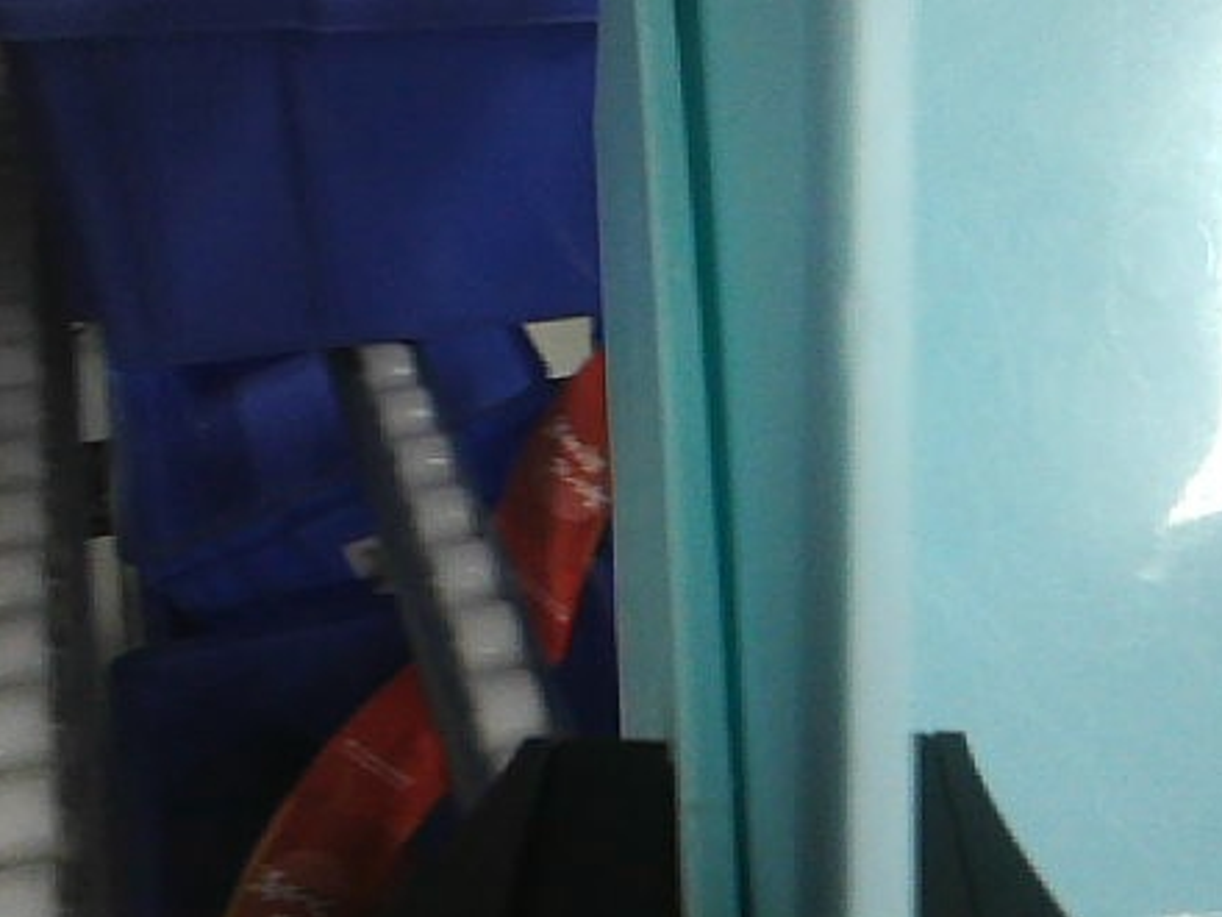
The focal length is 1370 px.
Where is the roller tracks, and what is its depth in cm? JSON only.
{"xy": [448, 573], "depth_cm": 53.7}
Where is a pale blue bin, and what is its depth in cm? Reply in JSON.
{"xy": [1195, 376], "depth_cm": 18.0}
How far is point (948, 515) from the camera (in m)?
0.17
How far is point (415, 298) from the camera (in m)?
0.61
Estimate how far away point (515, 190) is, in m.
0.57
